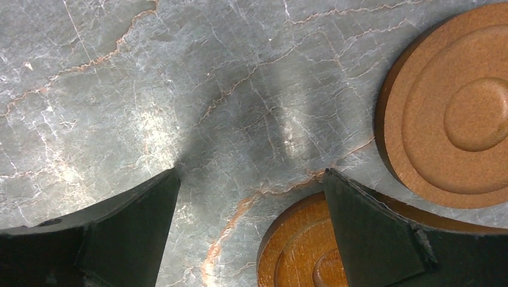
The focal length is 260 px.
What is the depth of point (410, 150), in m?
0.14
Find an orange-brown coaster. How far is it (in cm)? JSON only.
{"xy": [441, 122], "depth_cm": 14.0}
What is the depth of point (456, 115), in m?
0.14
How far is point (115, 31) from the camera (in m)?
0.14
